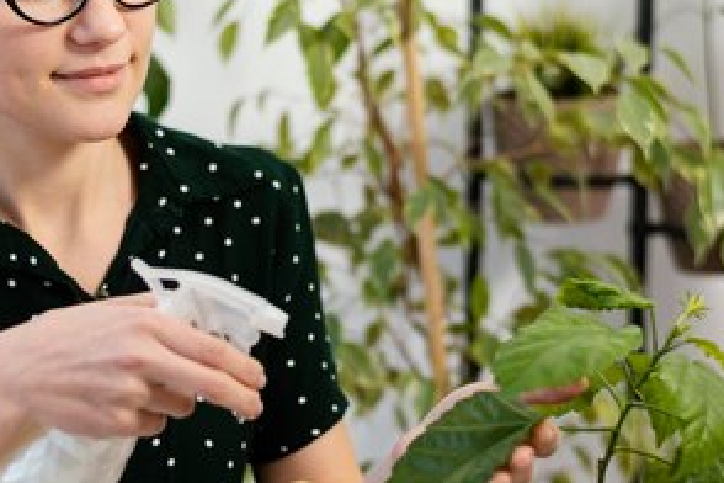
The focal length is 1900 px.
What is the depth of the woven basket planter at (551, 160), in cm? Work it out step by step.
Edges: (555, 99), (555, 223)
Actual size ≈ 16.2 cm
Apparent size = 223 - 99 = 124 px
Depth = focal length * actual size / apparent size = 1900 * 16.2 / 124 = 248.2 cm
